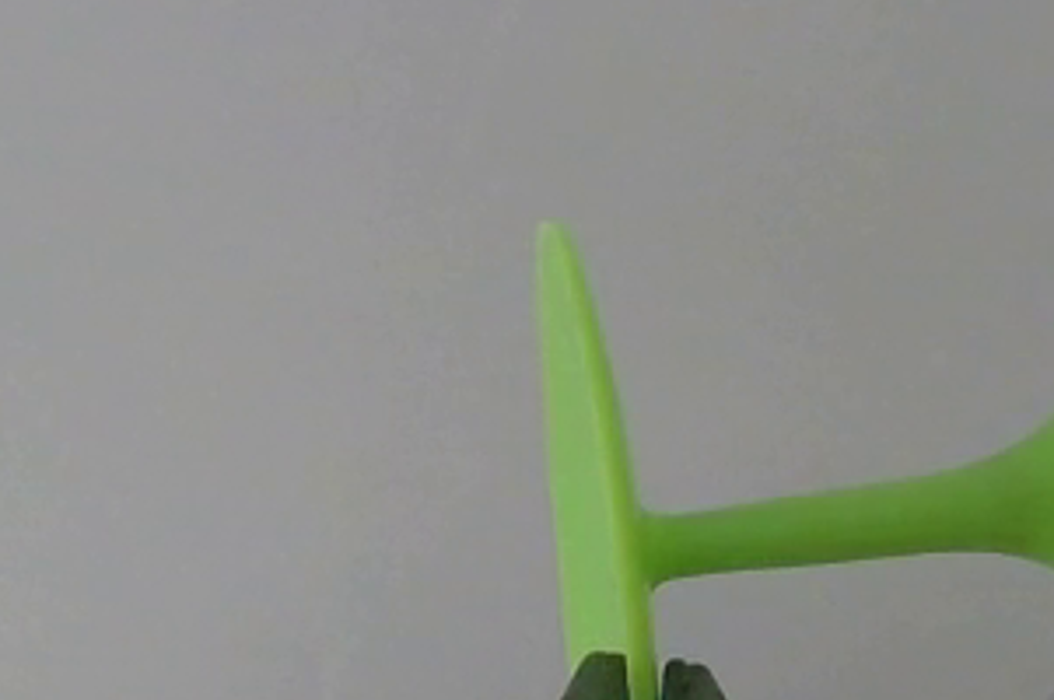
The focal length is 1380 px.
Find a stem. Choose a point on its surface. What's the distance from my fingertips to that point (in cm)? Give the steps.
Where the fingertips would meet: at (676, 679), depth: about 14.9 cm
Stem: at (968, 512), depth: about 15.4 cm
Ahead = object depth - fingertip depth = 15.4 - 14.9 = 0.5 cm
Right of the fingertips: about 3.3 cm
Down from the fingertips: about -1.8 cm
Distance = sqrt(ahead^2 + right^2 + down^2) = sqrt(0.5^2 + 3.3^2 + (-1.8)^2) = 3.8 cm
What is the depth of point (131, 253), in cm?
34.8
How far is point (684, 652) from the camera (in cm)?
51.8
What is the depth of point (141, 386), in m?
0.378
